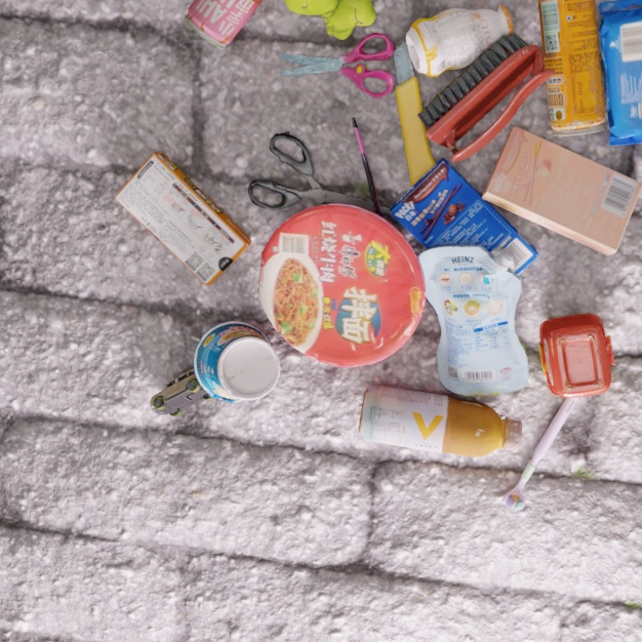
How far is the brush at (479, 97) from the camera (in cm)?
100.4
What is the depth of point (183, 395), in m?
1.137
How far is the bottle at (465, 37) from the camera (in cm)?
100.1
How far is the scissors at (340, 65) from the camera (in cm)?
104.5
